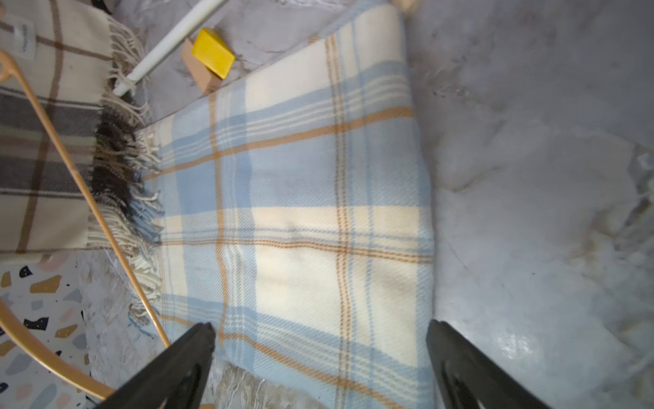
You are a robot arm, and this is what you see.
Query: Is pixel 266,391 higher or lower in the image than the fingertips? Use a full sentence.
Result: Pixel 266,391 is lower in the image.
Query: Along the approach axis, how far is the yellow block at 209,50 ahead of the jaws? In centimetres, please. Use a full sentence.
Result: Counting only the direction the gripper points, the yellow block at 209,50 is ahead of the jaw tips by 23.8 cm.
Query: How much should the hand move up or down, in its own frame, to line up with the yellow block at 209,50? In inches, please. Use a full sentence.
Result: For the arm to point straight at the yellow block at 209,50, its up/down shift in the gripper's own frame is 4.6 in up.
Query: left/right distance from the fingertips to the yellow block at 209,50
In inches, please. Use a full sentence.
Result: The side offset from the fingertips to the yellow block at 209,50 works out to 5.1 in to the left.
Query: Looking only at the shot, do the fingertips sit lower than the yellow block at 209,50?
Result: Yes.
